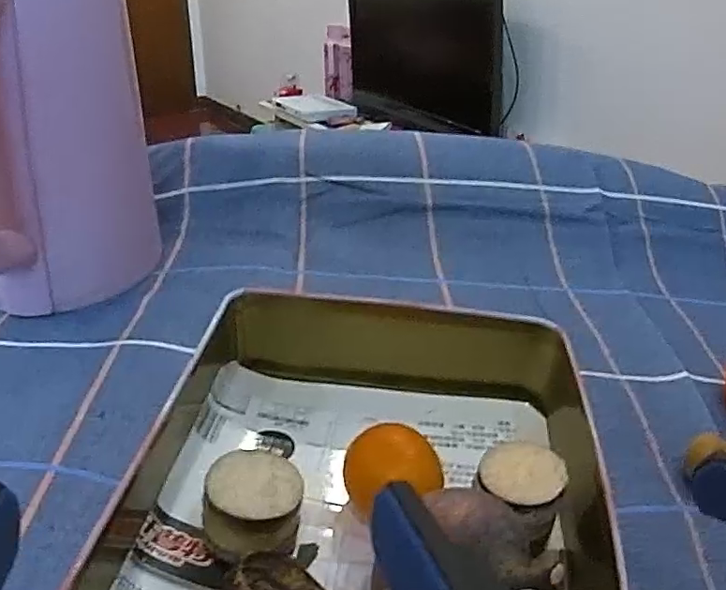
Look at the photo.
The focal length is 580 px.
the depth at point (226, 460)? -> About 17.9 centimetres.
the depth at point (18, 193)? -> About 26.2 centimetres.
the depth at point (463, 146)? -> About 43.0 centimetres.
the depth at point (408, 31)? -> About 179.3 centimetres.
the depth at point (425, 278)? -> About 36.9 centimetres.
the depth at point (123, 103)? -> About 30.5 centimetres.
